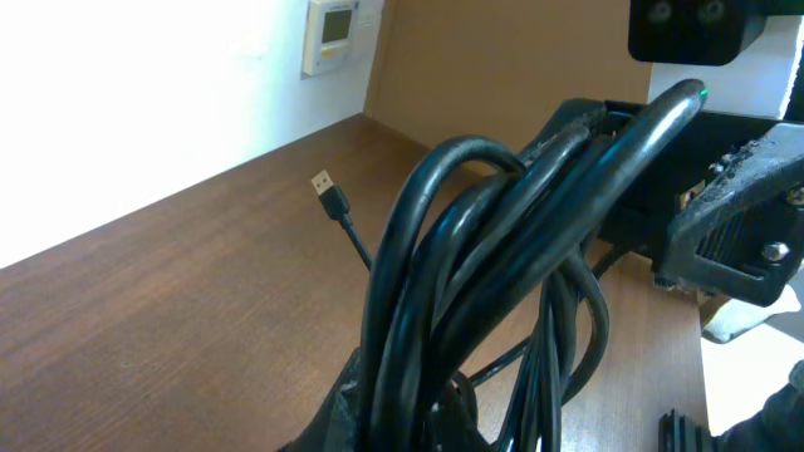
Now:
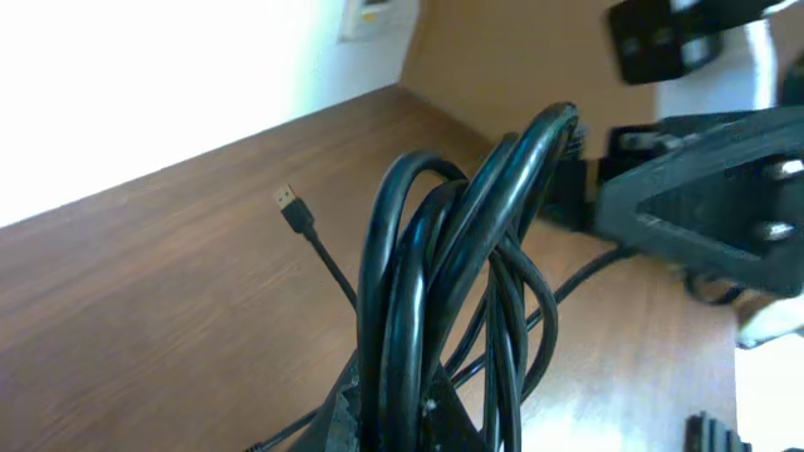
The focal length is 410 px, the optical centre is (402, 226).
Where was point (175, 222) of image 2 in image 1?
[144, 267]
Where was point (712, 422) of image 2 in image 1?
[682, 419]
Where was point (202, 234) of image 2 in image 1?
[173, 276]
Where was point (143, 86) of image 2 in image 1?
[106, 135]
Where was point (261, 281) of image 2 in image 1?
[235, 320]
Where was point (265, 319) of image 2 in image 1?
[240, 358]
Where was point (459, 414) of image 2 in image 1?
on the gripper
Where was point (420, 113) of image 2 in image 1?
[386, 140]
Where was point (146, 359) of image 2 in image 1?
[118, 410]
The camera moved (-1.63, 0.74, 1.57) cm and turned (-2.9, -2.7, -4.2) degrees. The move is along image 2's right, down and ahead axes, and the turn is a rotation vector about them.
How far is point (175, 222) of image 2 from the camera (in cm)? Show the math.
Match in image 1: (144, 267)
Lens distortion: small
Without the rotation = (144, 267) rotated by (2.9, 2.7, 4.2) degrees = (169, 228)
Shift in x = 169 - 175 = -6 px, too small to triangulate
Depth by eye ≈ 50.5 cm
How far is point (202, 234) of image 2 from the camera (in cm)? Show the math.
Match in image 1: (173, 276)
Lens distortion: small
Without the rotation = (173, 276) rotated by (2.9, 2.7, 4.2) degrees = (196, 238)
Shift in x = 196 - 202 = -6 px, too small to triangulate
Depth by eye ≈ 50.5 cm
